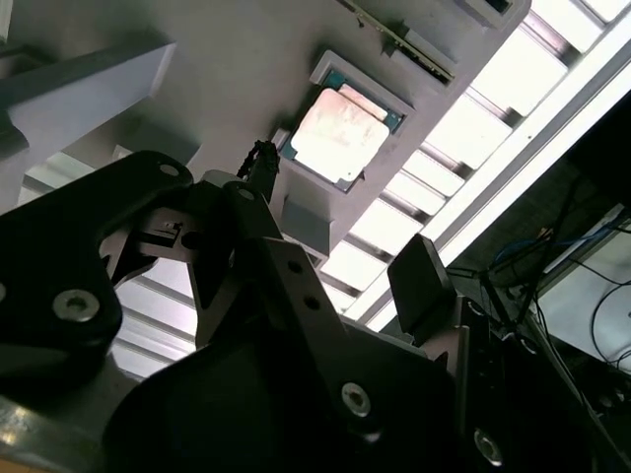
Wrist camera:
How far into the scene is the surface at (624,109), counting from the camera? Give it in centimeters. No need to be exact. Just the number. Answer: 102
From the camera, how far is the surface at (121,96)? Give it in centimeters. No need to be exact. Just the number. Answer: 17
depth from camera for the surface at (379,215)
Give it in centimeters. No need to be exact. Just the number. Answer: 26
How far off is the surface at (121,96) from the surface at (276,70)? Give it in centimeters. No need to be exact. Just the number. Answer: 8
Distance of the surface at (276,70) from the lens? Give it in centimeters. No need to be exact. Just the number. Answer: 21
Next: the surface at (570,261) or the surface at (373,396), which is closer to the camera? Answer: surface at (373,396)
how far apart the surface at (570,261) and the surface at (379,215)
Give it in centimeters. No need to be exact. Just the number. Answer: 114
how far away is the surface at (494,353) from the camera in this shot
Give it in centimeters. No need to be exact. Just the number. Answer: 10
